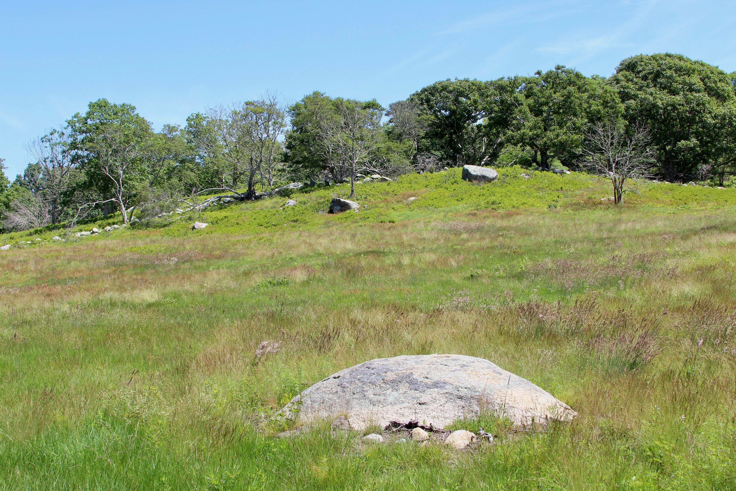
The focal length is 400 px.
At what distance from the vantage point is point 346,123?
44812 millimetres

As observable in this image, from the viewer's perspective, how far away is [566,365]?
16.5ft

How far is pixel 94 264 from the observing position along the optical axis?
2250 cm

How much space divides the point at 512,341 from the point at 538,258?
354 inches

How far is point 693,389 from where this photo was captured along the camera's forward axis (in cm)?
393

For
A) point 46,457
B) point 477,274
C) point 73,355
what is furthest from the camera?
point 477,274

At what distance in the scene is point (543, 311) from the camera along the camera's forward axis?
23.7 feet

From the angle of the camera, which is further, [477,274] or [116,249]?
[116,249]

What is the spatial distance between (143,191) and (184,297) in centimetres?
3834

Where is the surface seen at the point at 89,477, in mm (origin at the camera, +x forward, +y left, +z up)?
(2873, 1978, -1646)

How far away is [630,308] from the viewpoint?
7.44m

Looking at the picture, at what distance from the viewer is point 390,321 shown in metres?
7.88

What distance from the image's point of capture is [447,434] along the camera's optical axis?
346cm

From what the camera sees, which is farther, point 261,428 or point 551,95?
point 551,95

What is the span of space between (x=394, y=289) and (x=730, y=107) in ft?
156

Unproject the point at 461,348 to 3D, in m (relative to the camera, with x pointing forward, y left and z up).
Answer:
(6.05, -1.40, -1.55)

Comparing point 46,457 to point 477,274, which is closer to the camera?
point 46,457

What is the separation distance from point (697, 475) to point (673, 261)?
34.7ft

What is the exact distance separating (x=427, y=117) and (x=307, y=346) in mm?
49676

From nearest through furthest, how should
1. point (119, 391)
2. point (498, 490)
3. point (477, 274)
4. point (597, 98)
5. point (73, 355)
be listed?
point (498, 490) → point (119, 391) → point (73, 355) → point (477, 274) → point (597, 98)

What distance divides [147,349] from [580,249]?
567 inches

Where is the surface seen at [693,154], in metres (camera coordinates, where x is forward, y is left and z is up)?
(42.25, -34.00, 9.50)

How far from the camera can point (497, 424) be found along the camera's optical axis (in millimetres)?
3369
